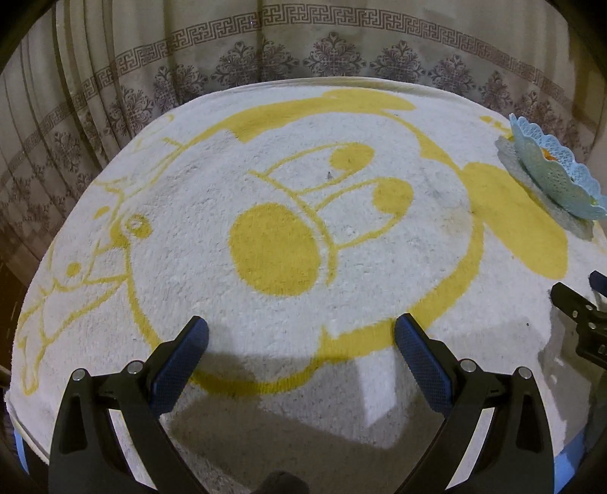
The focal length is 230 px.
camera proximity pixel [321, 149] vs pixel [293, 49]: Pixel [321, 149]
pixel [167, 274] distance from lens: 135 mm
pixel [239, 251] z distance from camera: 143 mm
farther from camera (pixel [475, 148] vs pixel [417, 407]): Pixel [475, 148]
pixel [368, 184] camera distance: 180 mm
